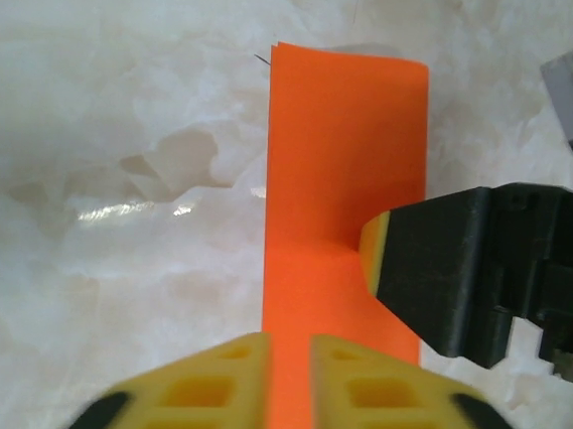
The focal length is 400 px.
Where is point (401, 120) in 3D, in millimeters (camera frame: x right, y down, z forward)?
(67, -55, 228)

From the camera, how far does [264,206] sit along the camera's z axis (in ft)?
0.593

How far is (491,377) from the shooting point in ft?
0.923

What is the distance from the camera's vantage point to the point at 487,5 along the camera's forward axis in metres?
0.275

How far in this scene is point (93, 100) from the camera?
5.59 inches

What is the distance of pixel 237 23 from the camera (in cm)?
17.2

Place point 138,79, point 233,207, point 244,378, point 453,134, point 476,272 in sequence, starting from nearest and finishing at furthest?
point 244,378
point 476,272
point 138,79
point 233,207
point 453,134

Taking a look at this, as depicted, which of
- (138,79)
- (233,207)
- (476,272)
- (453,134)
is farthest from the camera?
(453,134)

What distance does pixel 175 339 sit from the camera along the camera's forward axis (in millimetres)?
160

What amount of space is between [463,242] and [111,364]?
13.3 centimetres

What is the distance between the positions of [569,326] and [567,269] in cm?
1.9

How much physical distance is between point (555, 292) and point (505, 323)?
0.059 ft

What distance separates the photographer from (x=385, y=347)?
22.3 cm

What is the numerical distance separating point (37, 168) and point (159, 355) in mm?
82

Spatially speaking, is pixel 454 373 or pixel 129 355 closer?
pixel 129 355

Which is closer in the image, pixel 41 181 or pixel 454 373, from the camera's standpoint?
pixel 41 181

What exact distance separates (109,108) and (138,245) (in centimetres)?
5.2

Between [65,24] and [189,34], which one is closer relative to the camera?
[65,24]

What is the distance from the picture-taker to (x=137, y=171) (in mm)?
151

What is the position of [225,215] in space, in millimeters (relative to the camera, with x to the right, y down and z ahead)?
(-26, 0, 171)

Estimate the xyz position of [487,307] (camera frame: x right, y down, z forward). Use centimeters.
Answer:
(6.5, 3.0, 12.8)

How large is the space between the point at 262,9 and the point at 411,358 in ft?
0.674

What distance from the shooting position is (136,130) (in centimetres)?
15.0
